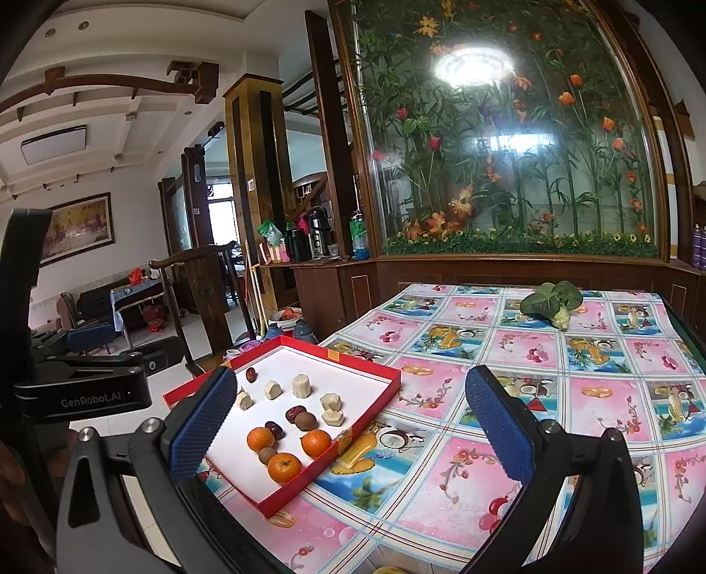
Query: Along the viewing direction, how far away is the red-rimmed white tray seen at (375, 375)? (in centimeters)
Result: 39.1 cm.
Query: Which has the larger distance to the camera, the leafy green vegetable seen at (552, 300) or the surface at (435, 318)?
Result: The surface at (435, 318).
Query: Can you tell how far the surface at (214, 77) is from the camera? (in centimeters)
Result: 161.9 cm.
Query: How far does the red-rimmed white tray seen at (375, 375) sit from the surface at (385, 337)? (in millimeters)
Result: 155 mm.
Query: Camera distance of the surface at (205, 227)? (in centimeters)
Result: 334.8 cm.
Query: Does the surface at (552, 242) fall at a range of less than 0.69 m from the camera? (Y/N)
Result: N.
